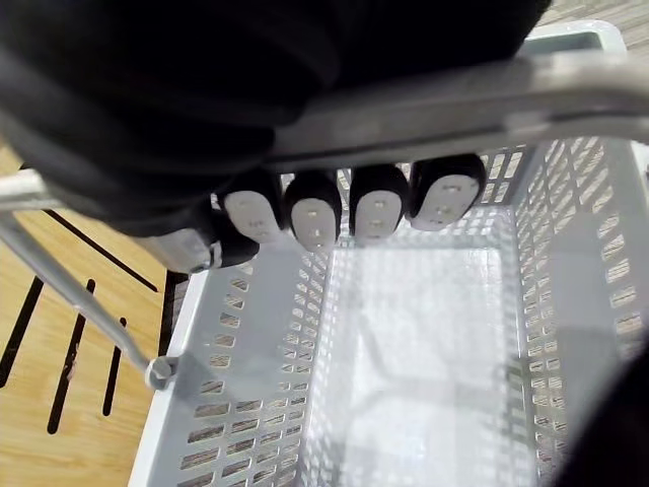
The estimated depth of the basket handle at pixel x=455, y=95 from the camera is 5.4 centimetres.
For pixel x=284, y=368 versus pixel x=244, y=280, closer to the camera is pixel x=244, y=280.
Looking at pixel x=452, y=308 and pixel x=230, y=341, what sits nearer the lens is pixel x=230, y=341.
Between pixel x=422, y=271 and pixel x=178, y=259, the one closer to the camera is pixel x=178, y=259.
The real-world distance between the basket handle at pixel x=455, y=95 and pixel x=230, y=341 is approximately 21.2 centimetres.
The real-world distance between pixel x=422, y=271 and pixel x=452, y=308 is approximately 5.0 centimetres.
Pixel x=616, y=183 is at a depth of 14.6 centimetres.
